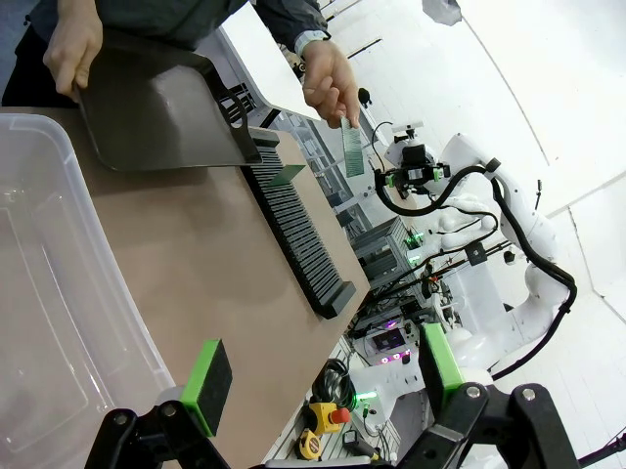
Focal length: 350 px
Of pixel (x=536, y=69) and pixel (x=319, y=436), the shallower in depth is pixel (x=319, y=436).
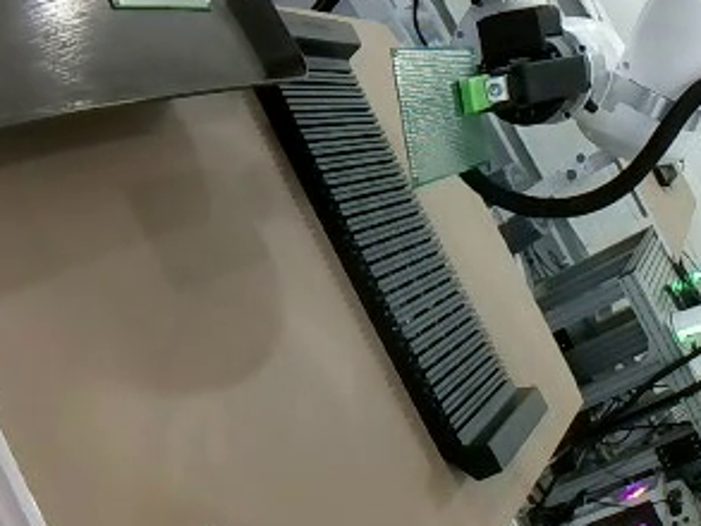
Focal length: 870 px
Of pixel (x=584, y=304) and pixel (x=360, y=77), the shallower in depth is pixel (x=360, y=77).
